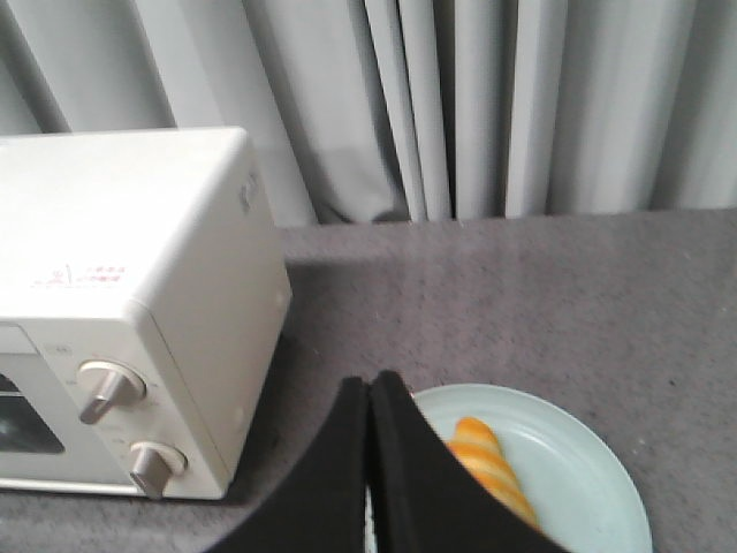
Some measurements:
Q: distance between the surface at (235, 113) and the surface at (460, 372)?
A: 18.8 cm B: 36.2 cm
B: 36.2 cm
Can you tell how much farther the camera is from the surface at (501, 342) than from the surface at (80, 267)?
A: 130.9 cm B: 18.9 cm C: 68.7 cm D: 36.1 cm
B: 18.9 cm
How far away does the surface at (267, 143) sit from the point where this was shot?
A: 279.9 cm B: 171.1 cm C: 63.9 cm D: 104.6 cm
C: 63.9 cm
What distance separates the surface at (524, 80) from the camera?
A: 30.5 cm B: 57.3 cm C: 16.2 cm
B: 57.3 cm
